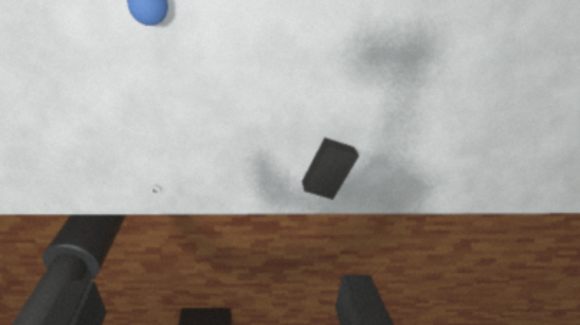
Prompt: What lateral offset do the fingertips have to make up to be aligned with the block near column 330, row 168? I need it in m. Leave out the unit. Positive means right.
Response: +0.126

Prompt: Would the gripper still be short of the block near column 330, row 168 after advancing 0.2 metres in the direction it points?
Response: Yes

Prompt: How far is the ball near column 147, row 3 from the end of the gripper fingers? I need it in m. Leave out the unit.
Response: 0.292

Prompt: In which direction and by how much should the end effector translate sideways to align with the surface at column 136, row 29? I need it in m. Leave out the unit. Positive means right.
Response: -0.103

